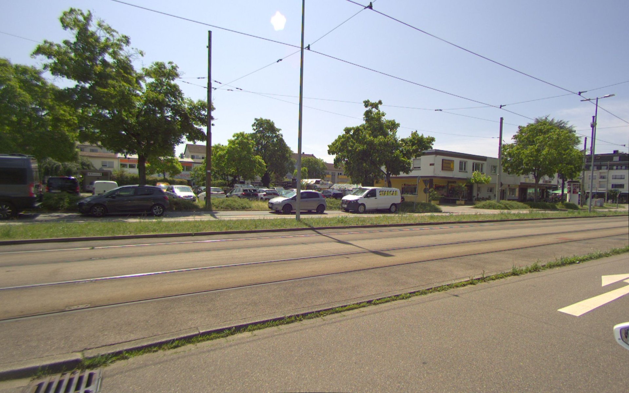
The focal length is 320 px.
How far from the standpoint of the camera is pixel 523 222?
56.1 feet

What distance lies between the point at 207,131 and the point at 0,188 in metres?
10.2

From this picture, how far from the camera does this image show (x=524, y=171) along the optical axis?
4687 cm

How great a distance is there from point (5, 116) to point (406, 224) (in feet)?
130

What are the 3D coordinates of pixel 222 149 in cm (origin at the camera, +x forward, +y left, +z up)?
(4506, 1318, 663)

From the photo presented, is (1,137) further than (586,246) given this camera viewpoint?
Yes

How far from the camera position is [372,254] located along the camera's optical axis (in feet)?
24.9

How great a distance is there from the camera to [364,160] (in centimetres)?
2665

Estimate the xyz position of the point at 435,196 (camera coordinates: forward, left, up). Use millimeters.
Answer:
(42093, -15495, 252)

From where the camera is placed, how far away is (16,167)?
1343cm

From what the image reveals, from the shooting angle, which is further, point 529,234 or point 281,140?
point 281,140

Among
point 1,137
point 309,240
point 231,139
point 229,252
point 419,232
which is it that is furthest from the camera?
point 231,139

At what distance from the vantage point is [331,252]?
764 centimetres

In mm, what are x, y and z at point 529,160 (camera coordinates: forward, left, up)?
(40755, -26907, 4658)

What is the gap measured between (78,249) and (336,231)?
7215 mm

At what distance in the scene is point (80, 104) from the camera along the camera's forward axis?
55.0ft

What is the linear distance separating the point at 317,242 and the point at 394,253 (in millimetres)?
2170

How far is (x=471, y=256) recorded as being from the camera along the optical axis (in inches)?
306

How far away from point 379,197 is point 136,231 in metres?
18.5

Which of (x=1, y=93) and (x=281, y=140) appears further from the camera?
(x=281, y=140)

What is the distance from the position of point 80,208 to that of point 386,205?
1931 cm

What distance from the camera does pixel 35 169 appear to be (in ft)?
49.5

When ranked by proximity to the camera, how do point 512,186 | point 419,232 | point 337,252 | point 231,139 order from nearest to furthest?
point 337,252 → point 419,232 → point 231,139 → point 512,186
